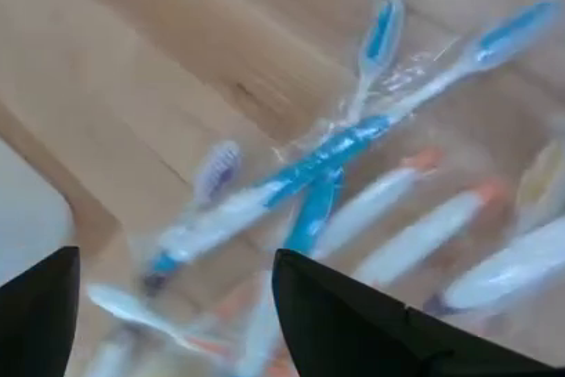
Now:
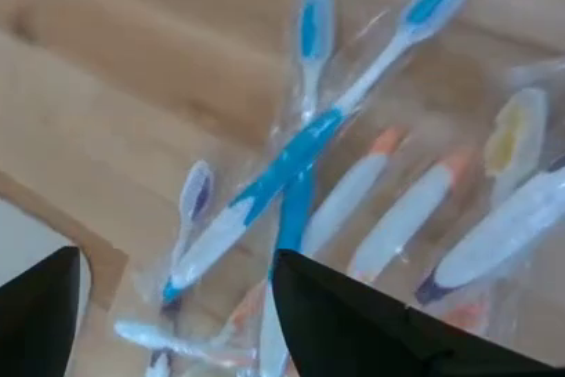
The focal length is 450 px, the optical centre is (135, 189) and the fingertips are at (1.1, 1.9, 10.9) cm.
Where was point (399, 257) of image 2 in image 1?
[409, 273]
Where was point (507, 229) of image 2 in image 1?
[520, 265]
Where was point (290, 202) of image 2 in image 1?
[314, 197]
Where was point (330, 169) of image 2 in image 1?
[359, 175]
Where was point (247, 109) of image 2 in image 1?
[292, 102]
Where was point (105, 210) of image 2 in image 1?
[110, 169]
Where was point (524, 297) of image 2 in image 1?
[521, 334]
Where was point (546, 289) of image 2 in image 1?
[543, 331]
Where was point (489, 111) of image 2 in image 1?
[529, 149]
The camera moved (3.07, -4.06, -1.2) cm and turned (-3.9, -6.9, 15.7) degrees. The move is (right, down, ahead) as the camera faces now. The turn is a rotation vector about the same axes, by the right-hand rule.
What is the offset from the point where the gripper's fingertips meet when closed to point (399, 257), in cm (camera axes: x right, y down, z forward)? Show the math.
In image 1: (409, 273)
Lens distortion: small
With the camera's turn undone = (409, 273) rotated by (3.9, 6.9, -15.7) degrees = (497, 157)
Shift in y = 157 - 257 = -100 px
Pixels from centre = 157 - 189 = -32 px
Depth = (focal length * move down - pixels from centre * move ahead) / shift = (450 * (-4.06) - (-32) * (-1.2)) / (-100) = (-1827 - 38.4) / (-100) = -1865.4 / (-100) = 18.7 cm
Right of the camera = (x - centre x) * depth / focal length = (399 - 135) * 18.7 / 450 = 11.0 cm
Down from the camera = (y - centre y) * depth / focal length = (257 - 189) * 18.7 / 450 = 2.8 cm
From the fingertips = (right, down, depth) - fingertips = (11.0, 2.8, 18.7) - (1.1, 1.9, 10.9) = (9.9, 0.9, 7.8) cm
Would the fingertips close on that exact spot? no
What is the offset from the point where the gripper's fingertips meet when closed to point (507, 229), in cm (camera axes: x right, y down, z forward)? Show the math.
In image 1: (520, 265)
Lens distortion: small
With the camera's turn undone = (520, 265) rotated by (3.9, 6.9, -15.7) degrees = (627, 114)
Shift in x = 627 - 507 = 120 px
Pixels from centre = 627 - 135 = 492 px
Depth = (focal length * move right - pixels from centre * move ahead) / shift = (450 * 3.07 - 492 * (-1.2)) / 120 = (1381.5 - (-590.4)) / 120 = 1971.9 / 120 = 16.4 cm
Right of the camera ~ 13.8 cm
Down from the camera ~ 1.5 cm
From the fingertips = (right, down, depth) - fingertips = (13.8, 1.5, 16.4) - (1.1, 1.9, 10.9) = (12.7, -0.4, 5.5) cm
Would the fingertips close on that exact spot? no
